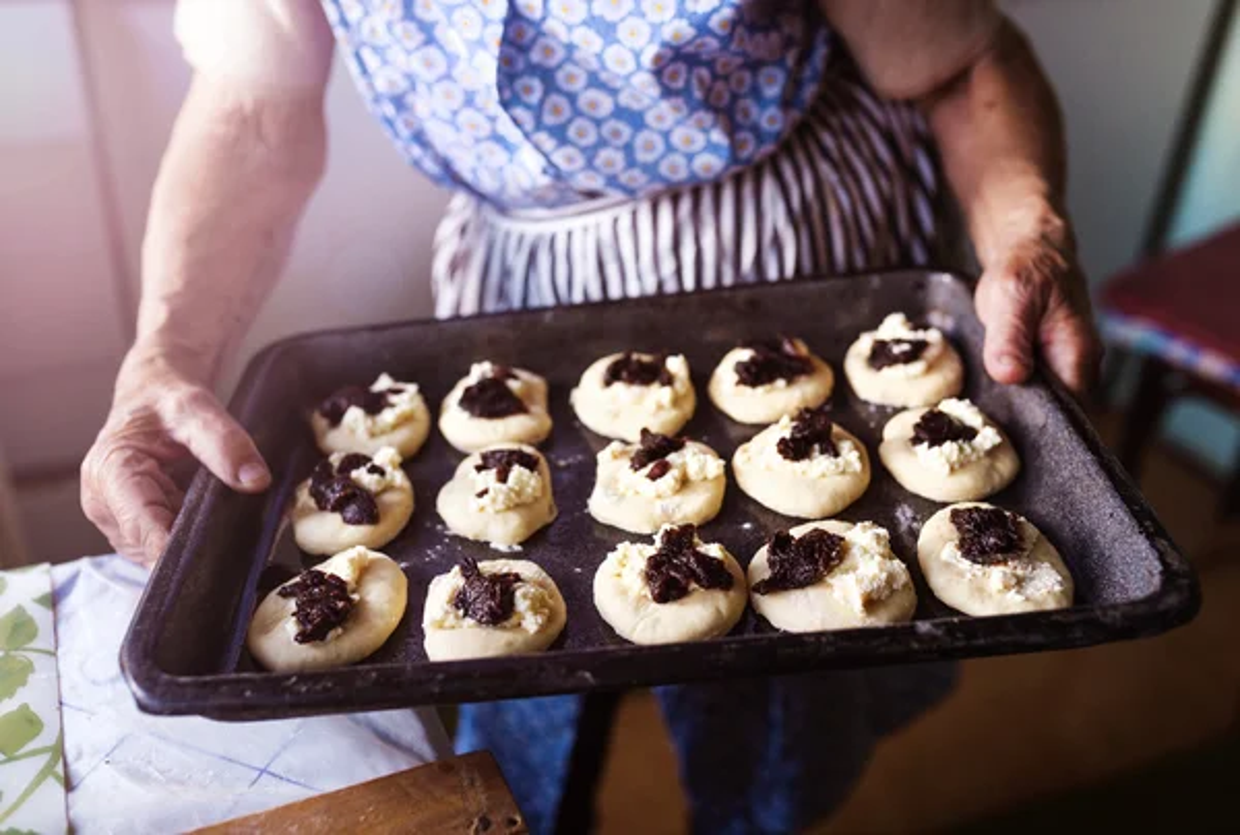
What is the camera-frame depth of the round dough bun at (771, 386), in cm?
59.1
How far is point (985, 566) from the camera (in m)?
0.472
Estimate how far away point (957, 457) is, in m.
0.532
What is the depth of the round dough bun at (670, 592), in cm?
46.5
